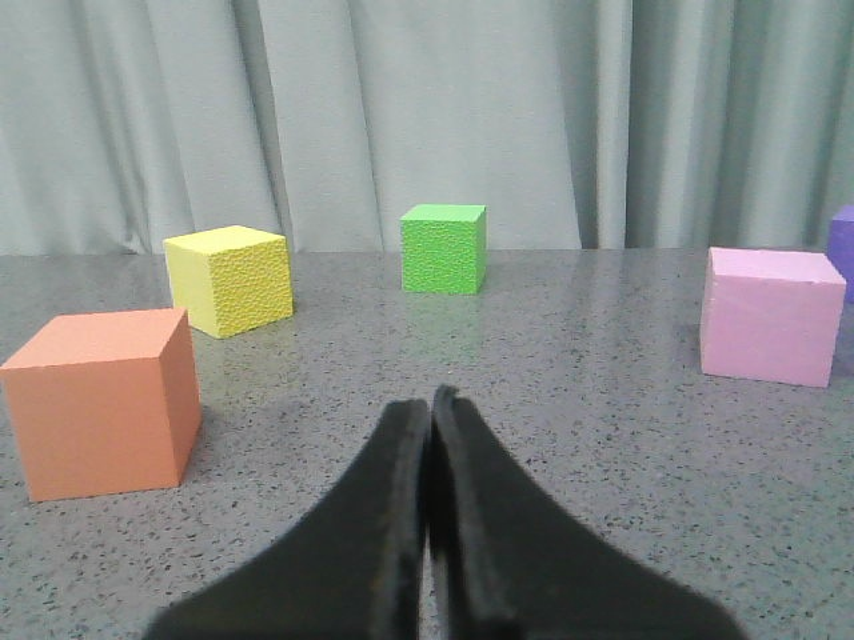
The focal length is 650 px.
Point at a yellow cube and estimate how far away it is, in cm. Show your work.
Position in the image: (230, 279)
Opposite edges: (170, 292), (290, 270)
Span in pixels = √((290 - 170)² + (292 - 270)²) = 122 px
Actual span ≈ 8.6 cm
Depth = focal length · actual span / span in pixels = 650 · 8.6 / 122 = 45.8 cm
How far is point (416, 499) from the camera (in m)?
0.090
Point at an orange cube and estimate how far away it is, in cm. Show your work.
Position in the image: (100, 402)
Opposite edges: (9, 413), (198, 392)
Span in pixels = √((198 - 9)² + (413 - 392)²) = 190 px
Actual span ≈ 8.1 cm
Depth = focal length · actual span / span in pixels = 650 · 8.1 / 190 = 27.7 cm
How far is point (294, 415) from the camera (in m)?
0.343
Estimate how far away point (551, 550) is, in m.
0.070
